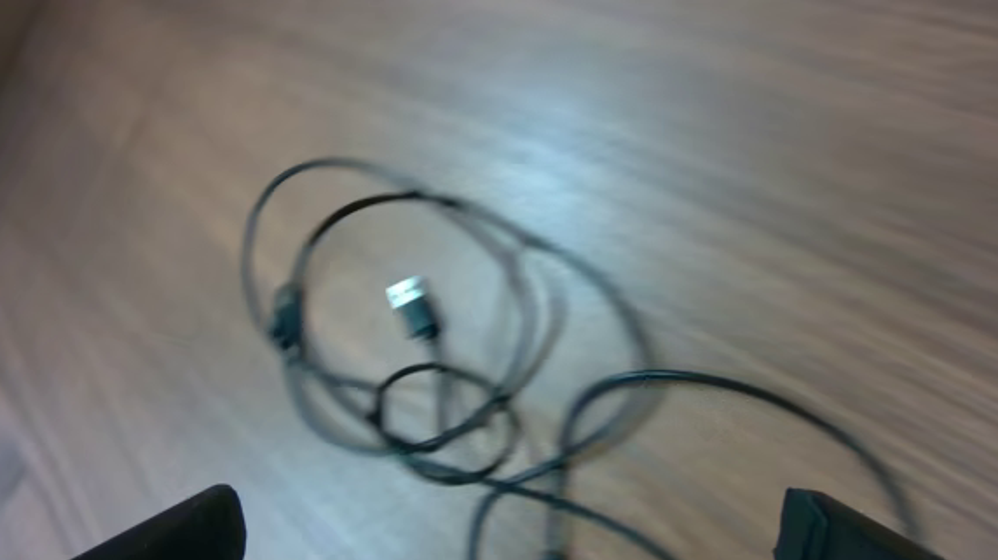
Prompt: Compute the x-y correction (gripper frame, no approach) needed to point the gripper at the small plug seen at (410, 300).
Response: 5.5 centimetres to the left / 4.1 centimetres down

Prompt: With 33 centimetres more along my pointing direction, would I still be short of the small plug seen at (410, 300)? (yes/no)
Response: no

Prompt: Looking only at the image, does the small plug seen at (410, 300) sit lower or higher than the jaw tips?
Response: higher

